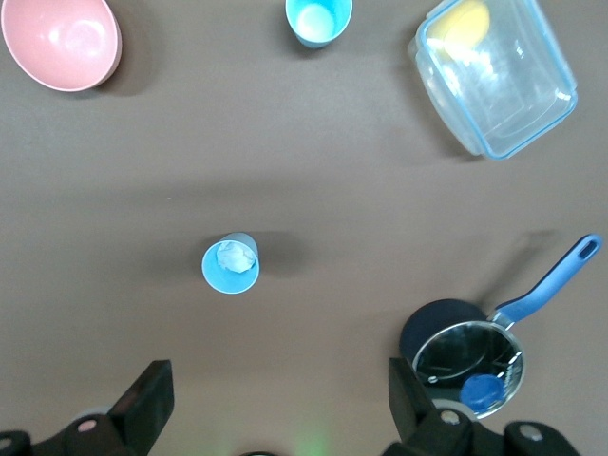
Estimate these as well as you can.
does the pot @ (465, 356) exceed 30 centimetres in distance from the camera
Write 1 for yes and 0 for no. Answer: 1
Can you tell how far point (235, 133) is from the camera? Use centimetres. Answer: I'd say 52.4 centimetres.
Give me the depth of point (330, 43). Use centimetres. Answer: Point (330, 43) sits about 49.7 centimetres away.
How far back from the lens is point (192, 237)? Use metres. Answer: I'd say 0.563 metres.
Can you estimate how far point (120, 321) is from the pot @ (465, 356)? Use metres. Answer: 0.559 metres
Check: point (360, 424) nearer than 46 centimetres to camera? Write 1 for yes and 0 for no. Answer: 0
